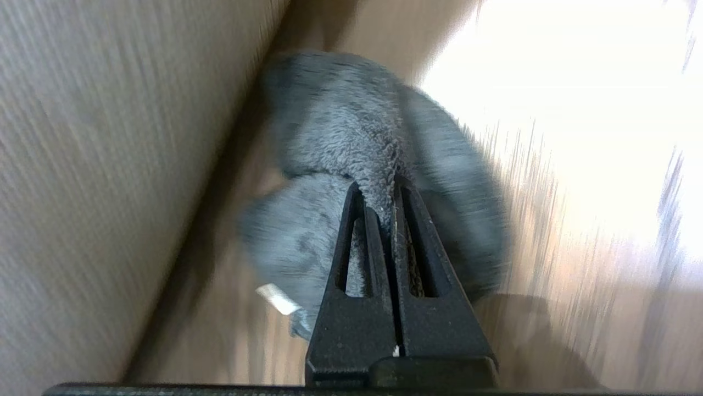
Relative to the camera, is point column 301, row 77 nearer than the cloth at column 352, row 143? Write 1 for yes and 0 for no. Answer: 0
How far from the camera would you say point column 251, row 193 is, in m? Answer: 0.190 metres
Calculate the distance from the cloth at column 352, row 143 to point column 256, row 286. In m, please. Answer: 0.101 metres
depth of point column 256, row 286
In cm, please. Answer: 19.1 centimetres
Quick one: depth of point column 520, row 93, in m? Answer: 0.142 metres
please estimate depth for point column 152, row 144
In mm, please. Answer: 143 millimetres
